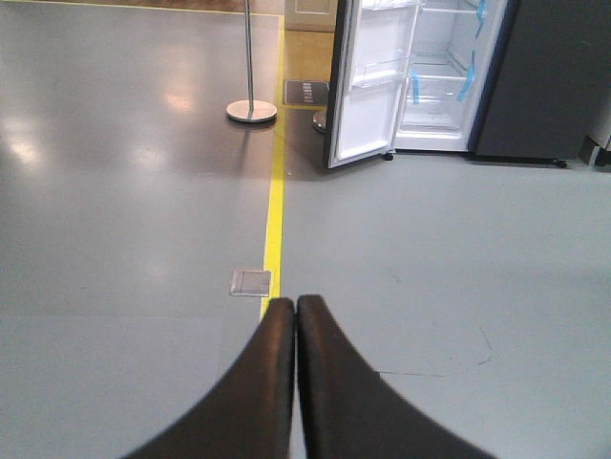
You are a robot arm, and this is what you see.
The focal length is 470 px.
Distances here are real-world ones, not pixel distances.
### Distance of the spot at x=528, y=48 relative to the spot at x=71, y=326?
191 cm.

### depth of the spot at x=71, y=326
126 cm.

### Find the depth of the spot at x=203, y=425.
7 cm.

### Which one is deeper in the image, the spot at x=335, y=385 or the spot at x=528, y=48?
The spot at x=528, y=48.

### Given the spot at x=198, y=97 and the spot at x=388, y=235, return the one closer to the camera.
The spot at x=388, y=235.

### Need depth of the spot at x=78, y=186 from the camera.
186 cm.

